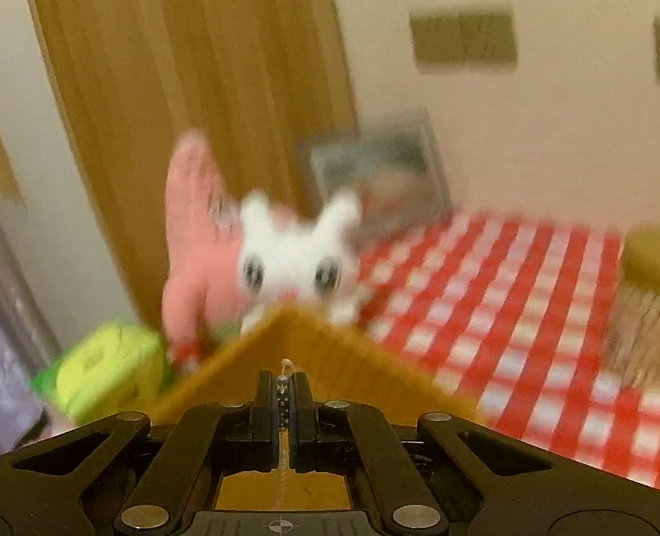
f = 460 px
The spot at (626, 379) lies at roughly 15.4 inches from the camera.
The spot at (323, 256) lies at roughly 17.5 inches from the camera.
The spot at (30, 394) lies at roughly 47.5 inches from the camera.
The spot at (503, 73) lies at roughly 24.8 inches from the camera.
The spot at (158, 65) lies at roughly 19.6 inches from the camera.
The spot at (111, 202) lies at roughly 19.3 inches from the camera.
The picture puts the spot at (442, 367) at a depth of 19.0 inches.
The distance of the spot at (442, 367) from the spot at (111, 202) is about 16.4 inches.
